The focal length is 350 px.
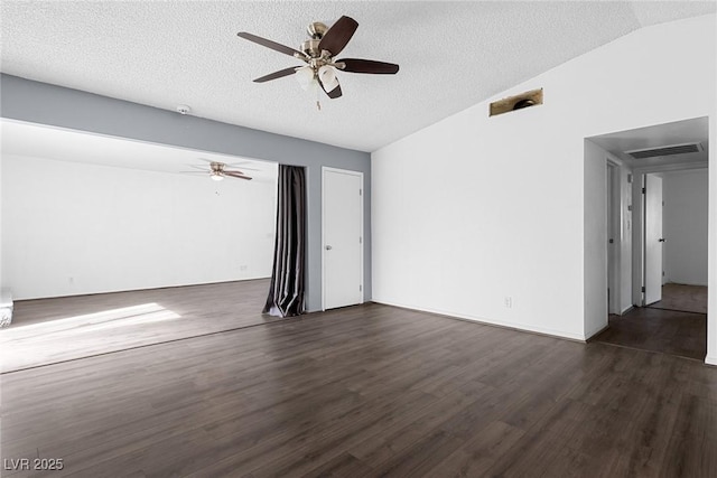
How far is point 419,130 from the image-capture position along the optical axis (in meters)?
5.32

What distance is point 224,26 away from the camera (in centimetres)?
274

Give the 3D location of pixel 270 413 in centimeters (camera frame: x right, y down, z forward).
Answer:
(-59, 117, 235)

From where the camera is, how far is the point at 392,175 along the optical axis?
18.9 feet

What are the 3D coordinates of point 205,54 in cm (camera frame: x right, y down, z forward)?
(-132, -160, 304)

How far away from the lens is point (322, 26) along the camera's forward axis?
2.73 metres

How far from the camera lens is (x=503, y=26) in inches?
123

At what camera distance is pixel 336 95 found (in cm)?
305

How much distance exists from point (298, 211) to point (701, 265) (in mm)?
8353

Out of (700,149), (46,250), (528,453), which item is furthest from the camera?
(46,250)

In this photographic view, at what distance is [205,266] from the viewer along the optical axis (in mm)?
8578

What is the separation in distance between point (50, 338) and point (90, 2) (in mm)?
3666

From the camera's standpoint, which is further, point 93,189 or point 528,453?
point 93,189

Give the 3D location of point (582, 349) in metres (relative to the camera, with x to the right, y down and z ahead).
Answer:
(2.25, 1.12, 3.54)

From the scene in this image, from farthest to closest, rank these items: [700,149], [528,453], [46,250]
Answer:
[46,250] → [700,149] → [528,453]

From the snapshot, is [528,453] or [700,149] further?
[700,149]

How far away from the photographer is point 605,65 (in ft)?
11.8

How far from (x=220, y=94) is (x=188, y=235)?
546 cm

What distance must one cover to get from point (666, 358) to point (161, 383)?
14.7ft

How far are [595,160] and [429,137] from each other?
213cm

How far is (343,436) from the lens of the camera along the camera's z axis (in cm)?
208

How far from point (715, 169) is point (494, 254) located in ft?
7.02

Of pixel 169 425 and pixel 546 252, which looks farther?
pixel 546 252
